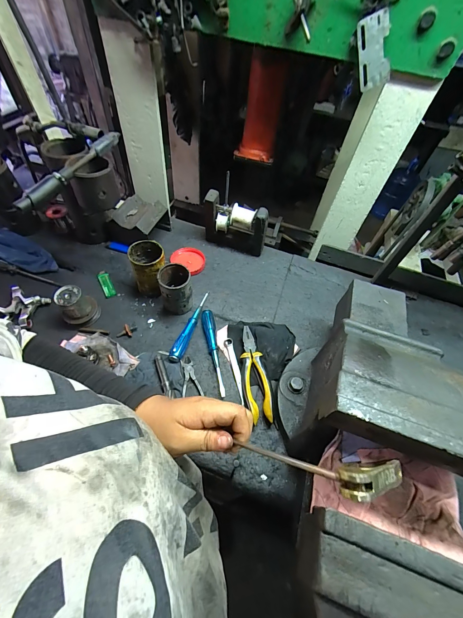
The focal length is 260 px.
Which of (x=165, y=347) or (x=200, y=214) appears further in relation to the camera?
(x=200, y=214)

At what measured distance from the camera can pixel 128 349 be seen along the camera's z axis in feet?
1.868

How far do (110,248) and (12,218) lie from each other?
0.249 metres

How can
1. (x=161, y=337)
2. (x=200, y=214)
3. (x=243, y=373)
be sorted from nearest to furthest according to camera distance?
(x=243, y=373) → (x=161, y=337) → (x=200, y=214)

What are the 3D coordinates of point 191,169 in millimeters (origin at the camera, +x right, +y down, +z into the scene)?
(-169, -595, 1117)

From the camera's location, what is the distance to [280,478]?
1.431ft

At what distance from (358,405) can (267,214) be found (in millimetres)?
506

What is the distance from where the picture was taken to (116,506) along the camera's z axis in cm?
16.6

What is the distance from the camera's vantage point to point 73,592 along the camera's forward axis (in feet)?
0.438

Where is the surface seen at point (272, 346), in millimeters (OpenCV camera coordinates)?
(89, 81, 563)

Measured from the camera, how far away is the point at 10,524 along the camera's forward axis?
130 mm

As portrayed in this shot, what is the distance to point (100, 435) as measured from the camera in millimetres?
188

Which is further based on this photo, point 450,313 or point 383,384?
point 450,313

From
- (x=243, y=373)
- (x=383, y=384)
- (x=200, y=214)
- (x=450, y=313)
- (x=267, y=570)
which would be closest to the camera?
(x=383, y=384)

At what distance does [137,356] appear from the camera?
21.77 inches

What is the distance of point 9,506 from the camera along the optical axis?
0.133 metres

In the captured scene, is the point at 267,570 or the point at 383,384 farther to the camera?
the point at 267,570

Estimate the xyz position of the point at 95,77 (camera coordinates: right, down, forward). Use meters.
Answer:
(-1.002, -1.709, 1.938)

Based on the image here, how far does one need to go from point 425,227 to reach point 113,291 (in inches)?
28.26

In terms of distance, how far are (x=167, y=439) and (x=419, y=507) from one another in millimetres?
287

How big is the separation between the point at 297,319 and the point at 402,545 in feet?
1.556

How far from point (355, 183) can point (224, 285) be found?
442 millimetres

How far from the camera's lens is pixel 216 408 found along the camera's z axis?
0.258m
